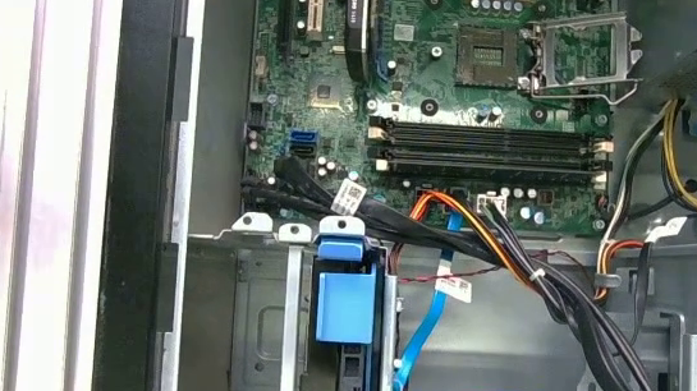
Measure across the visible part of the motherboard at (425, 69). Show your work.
Real span ≈ 23.6 cm
Edges: (252, 57), (613, 82)
Span in the image = √((613 − 252)² + (82 − 57)²) = 362 px
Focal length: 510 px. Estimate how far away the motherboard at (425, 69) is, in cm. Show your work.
Depth = focal length × real span / span in the image = 510 × 23.6 / 362 = 33.2 cm
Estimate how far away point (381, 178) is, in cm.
33.5
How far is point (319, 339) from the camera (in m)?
0.189
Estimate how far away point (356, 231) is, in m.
0.192
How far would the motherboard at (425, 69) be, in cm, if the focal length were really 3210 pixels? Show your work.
Depth = focal length × real span / span in the image = 3210 × 23.6 / 362 = 209.3 cm
